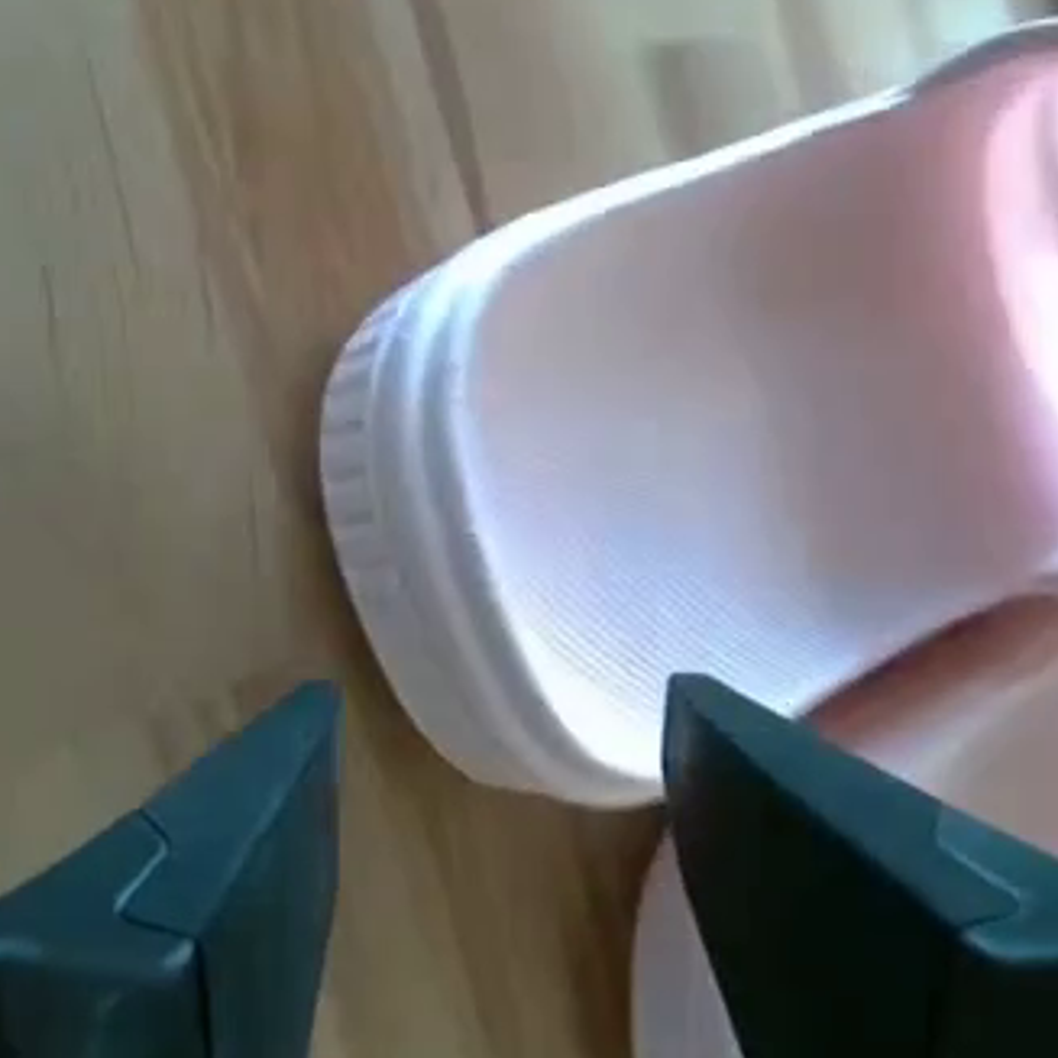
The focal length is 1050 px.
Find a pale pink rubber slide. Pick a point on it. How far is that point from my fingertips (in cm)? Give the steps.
Where the fingertips would meet: at (519, 720), depth ~ 10.9 cm
Pale pink rubber slide: at (855, 386), depth ~ 17.3 cm
Forward = object depth - fingertip depth = 17.3 - 10.9 = 6.4 cm
Right of the fingertips ~ 6.2 cm
Down from the fingertips ~ -4.4 cm
Distance = sqrt(forward**2 + right**2 + down**2) = sqrt(6.4**2 + 6.2**2 + (-4.4)**2) = 9.9 cm
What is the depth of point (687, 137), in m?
0.189
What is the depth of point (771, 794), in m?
0.081
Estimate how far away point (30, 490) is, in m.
0.119
